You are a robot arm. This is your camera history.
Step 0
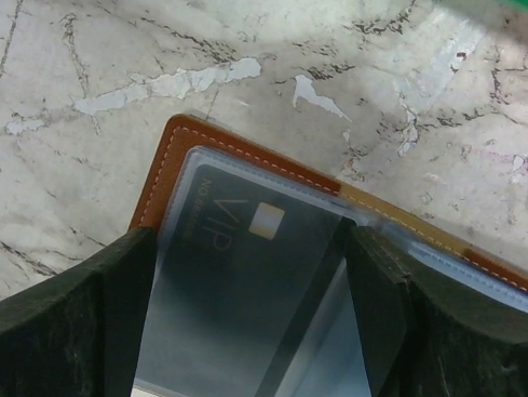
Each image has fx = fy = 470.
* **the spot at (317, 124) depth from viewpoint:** 14.4 cm
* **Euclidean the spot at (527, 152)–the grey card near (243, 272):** 9.7 cm
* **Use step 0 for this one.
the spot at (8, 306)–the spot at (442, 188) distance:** 11.9 cm
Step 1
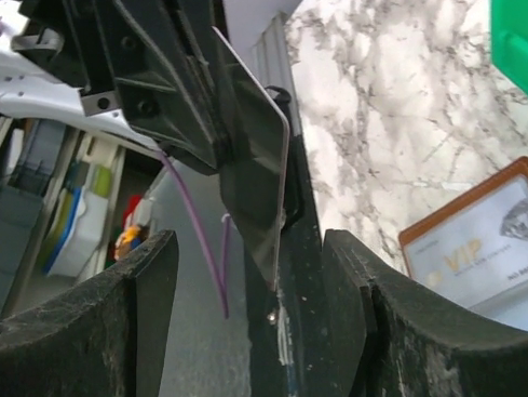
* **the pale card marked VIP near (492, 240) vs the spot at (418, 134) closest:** The pale card marked VIP near (492, 240)
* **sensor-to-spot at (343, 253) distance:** 11.6 cm
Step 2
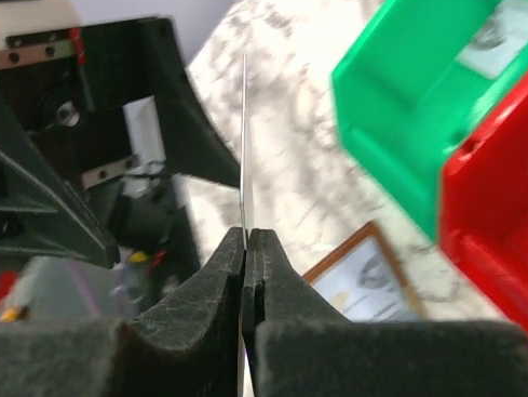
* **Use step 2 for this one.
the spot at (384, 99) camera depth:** 33.2 cm
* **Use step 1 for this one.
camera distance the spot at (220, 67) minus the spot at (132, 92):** -4.0 cm
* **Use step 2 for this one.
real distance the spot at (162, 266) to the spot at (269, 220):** 18.5 cm
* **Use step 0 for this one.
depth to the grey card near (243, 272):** 16.0 cm
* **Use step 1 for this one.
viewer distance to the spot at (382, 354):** 7.7 cm
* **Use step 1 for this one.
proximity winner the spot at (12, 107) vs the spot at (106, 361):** The spot at (106, 361)
